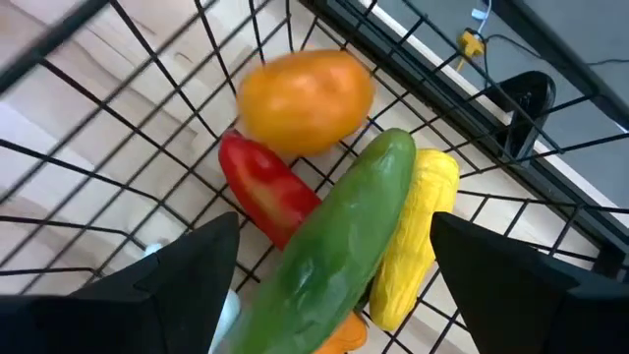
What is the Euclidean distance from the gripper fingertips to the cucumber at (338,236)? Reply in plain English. The gap is 5.1 centimetres.
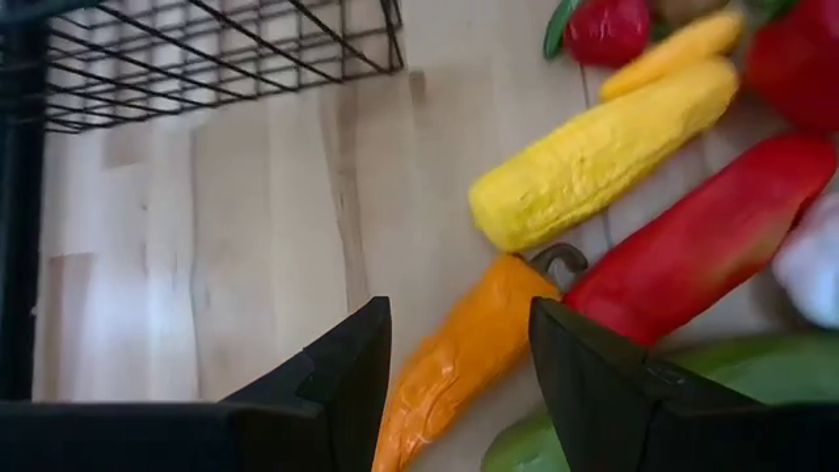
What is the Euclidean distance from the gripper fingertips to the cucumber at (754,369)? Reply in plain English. The gap is 11.1 centimetres.
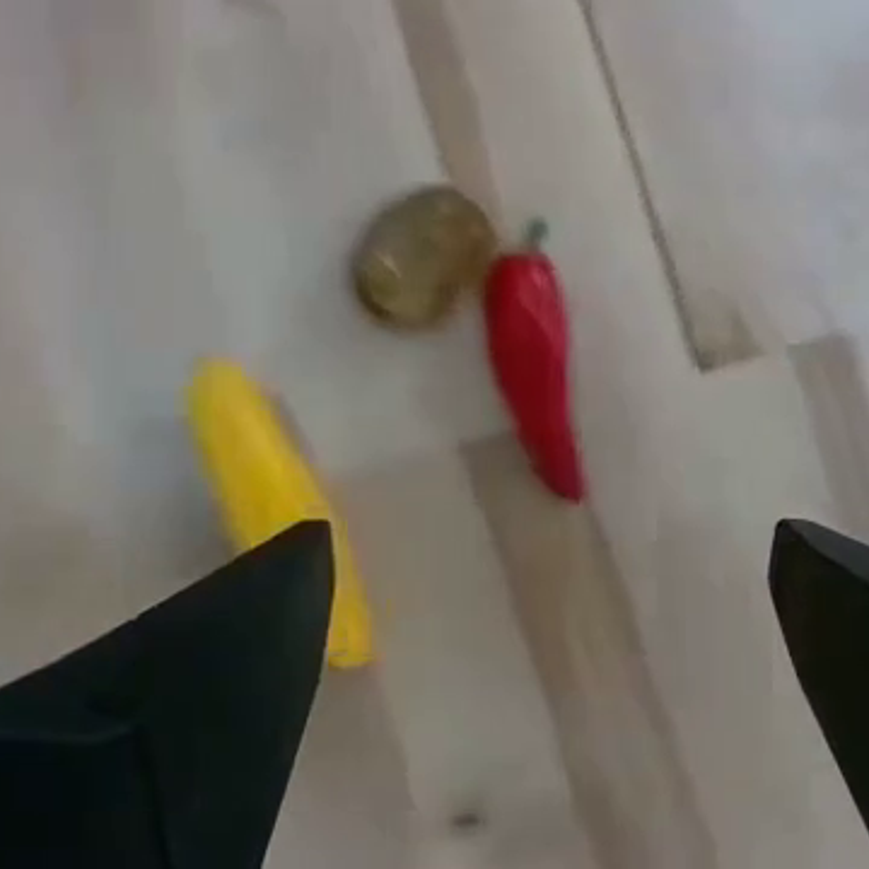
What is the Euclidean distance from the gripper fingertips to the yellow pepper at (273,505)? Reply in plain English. The gap is 6.3 centimetres.
